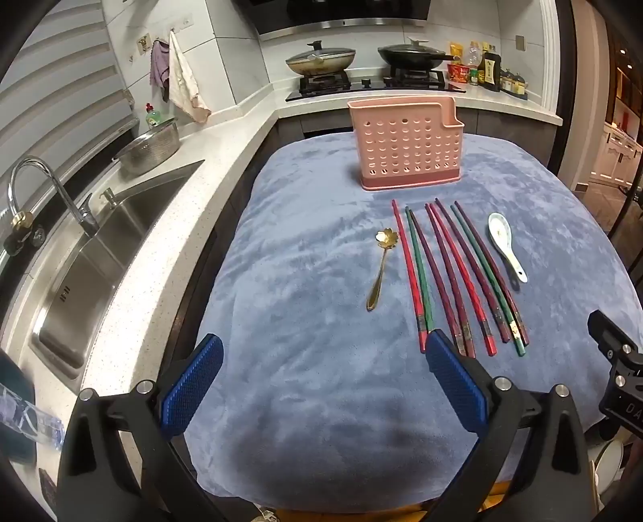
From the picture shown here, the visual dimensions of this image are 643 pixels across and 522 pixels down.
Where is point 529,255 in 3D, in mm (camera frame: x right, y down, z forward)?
(281, -7, 247)

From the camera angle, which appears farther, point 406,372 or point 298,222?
point 298,222

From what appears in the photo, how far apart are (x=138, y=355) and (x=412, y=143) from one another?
46.6 centimetres

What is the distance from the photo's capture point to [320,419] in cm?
18.7

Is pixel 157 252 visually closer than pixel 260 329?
No

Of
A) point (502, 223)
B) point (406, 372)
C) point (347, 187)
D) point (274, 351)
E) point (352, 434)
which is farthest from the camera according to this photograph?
point (347, 187)

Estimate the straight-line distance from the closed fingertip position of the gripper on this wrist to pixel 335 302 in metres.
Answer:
0.135

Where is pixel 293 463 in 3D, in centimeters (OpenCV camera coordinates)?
(-2.5, 17.5, 15.9)

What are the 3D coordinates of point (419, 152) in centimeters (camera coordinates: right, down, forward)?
(15.6, -17.2, 34.6)

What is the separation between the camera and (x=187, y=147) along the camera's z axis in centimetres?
68.8

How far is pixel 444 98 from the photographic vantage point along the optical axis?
32.1 centimetres

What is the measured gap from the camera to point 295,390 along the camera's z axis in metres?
0.211

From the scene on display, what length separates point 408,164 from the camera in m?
0.361

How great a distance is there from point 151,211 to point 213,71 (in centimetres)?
55.4

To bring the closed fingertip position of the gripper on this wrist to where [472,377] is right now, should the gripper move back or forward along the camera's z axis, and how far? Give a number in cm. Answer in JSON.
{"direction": "back", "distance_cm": 6.3}

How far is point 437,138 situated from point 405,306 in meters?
0.270

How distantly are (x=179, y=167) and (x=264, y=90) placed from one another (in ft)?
2.500

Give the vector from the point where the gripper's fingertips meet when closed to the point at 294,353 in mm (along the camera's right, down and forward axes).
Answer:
(-27, 58, 105)

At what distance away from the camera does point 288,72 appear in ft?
3.595

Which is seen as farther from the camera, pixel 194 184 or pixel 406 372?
pixel 194 184

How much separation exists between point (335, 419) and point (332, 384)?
35 mm

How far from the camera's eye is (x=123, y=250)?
579 millimetres

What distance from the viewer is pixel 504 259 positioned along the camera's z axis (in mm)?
256

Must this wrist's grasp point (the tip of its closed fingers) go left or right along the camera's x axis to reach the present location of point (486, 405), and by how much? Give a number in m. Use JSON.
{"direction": "right", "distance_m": 0.052}

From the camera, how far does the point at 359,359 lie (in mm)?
220

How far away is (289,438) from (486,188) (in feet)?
1.494

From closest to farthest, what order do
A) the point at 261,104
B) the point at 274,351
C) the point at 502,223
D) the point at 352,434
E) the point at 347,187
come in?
1. the point at 352,434
2. the point at 274,351
3. the point at 502,223
4. the point at 347,187
5. the point at 261,104
